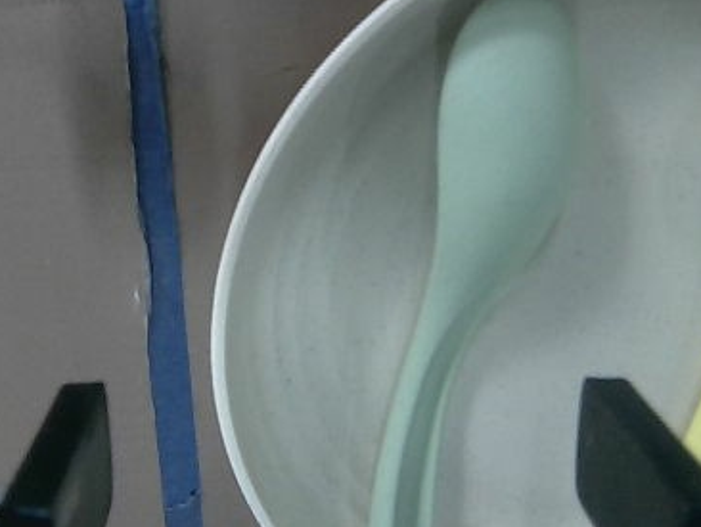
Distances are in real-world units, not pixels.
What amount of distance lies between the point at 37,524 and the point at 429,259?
5.11 inches

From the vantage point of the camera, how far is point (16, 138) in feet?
0.645

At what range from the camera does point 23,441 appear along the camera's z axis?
22.9 centimetres

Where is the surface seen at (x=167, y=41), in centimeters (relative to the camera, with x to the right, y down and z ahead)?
(-4.0, -4.9, 19.2)

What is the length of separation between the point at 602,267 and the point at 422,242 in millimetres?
46

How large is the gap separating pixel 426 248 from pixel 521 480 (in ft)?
0.244

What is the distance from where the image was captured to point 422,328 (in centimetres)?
21.1

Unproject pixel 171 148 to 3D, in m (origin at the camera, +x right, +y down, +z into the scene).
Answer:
(-0.041, -0.026, 0.201)

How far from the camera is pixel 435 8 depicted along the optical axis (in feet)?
0.626

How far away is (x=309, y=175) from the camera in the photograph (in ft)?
0.681

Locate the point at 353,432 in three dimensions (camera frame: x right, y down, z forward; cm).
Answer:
(0.0, 4.3, 23.6)

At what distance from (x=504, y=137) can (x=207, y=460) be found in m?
0.117

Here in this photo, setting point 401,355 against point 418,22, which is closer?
point 418,22

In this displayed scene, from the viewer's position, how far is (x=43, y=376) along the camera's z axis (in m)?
0.222

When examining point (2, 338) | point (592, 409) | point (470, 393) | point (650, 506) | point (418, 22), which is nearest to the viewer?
point (650, 506)

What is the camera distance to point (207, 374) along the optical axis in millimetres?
227

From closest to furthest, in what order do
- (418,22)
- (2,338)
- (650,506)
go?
(650,506) → (418,22) → (2,338)

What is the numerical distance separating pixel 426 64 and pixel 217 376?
8.3 cm

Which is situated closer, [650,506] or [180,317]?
[650,506]

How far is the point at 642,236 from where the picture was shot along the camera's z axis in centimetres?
22.5

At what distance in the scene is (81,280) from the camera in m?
0.212

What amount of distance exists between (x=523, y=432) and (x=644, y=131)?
0.084 meters

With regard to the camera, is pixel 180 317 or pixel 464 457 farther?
pixel 464 457
